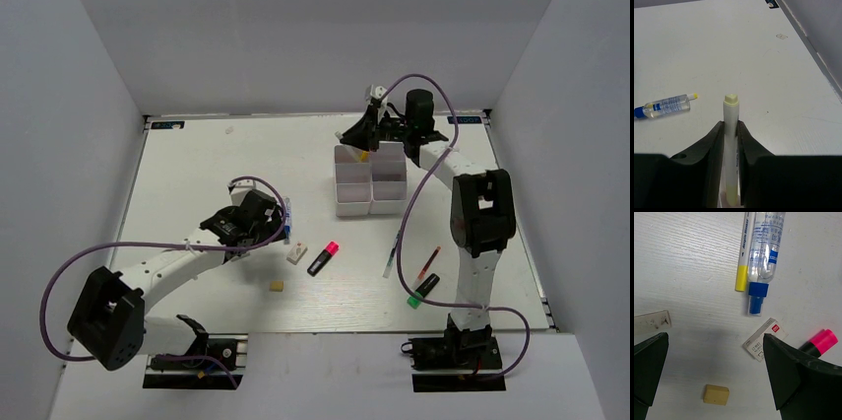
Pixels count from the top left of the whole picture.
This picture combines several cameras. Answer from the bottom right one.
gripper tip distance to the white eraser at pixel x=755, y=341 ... 4 in
